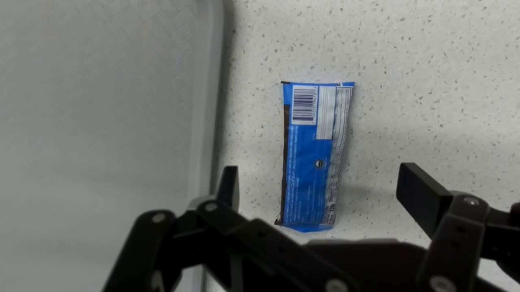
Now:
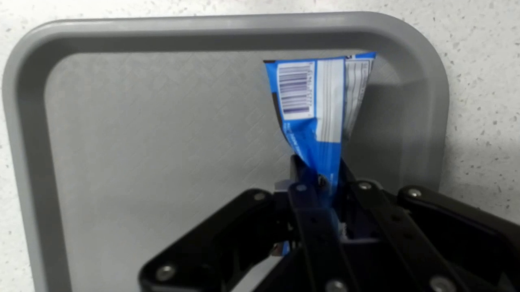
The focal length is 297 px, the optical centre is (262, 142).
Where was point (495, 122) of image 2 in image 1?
[275, 50]
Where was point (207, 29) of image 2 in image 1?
out of view
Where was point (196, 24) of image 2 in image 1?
out of view
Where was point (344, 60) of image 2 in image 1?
moved
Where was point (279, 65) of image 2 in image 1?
moved
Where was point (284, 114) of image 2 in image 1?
moved
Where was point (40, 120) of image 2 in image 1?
out of view
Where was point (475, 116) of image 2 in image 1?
[260, 42]
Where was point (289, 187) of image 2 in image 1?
on the gripper
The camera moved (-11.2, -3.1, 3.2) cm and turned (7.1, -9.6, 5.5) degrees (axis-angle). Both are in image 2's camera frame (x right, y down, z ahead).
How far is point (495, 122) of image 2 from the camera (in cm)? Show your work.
Same point in image 1: (275, 50)
Lens distortion: small
With the camera's turn undone = (275, 50) rotated by (-7.1, 9.6, -5.5) degrees = (317, 85)
Shift in x = 317 - 495 = -178 px
Pixels from centre = 317 - 262 = 55 px
Depth = (focal length * move right - pixels from centre * move ahead) / shift = (297 * (-11.2) - 55 * 3.2) / (-178) = (-3326.4 - 176) / (-178) = -3502.4 / (-178) = 19.7 cm
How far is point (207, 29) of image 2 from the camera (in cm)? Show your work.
Same point in image 1: out of view, so can't triangulate
Depth: about 18.9 cm
